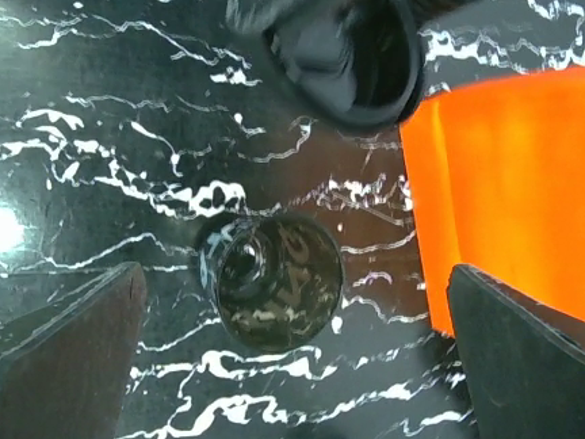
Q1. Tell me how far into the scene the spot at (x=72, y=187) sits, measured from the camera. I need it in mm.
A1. Estimated at 361 mm.

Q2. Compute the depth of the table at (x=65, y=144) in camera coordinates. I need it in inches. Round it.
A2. Maybe 14 in.

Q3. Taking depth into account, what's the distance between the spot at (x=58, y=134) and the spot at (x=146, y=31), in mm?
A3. That's roughly 94 mm.

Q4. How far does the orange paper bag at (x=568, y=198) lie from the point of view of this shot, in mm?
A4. The depth is 329 mm.

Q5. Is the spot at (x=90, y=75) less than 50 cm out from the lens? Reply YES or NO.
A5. YES

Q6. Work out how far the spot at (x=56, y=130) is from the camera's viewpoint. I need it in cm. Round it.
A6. 35 cm, roughly.

